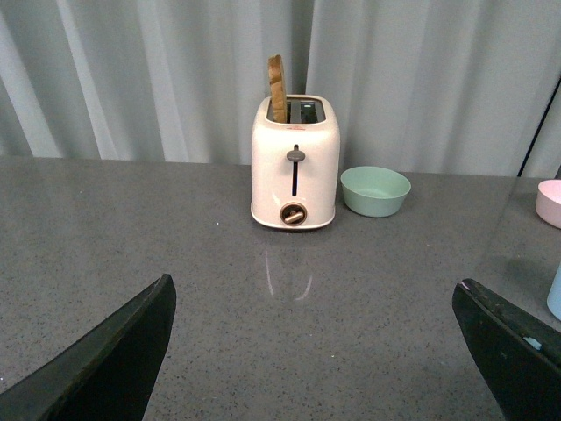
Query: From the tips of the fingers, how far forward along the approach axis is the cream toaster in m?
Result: roughly 0.355 meters
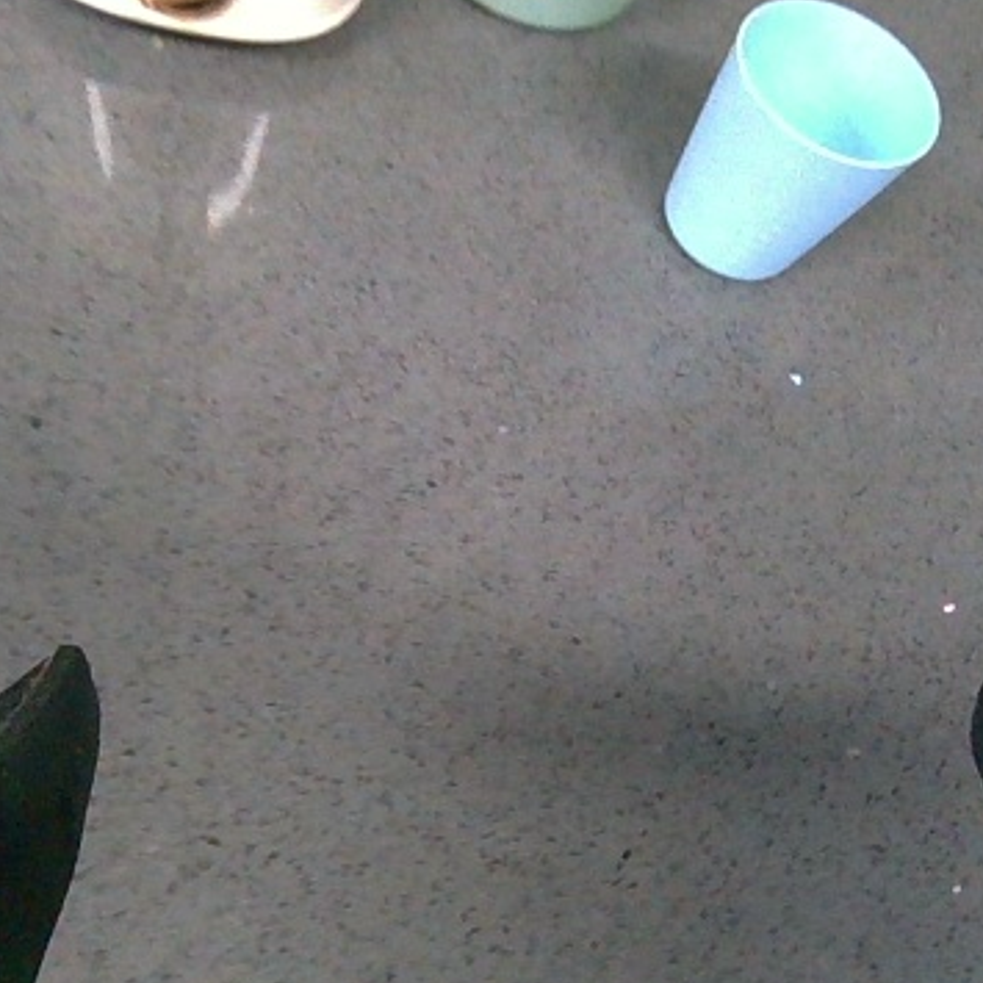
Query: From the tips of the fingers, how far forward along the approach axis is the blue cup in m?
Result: roughly 0.351 meters
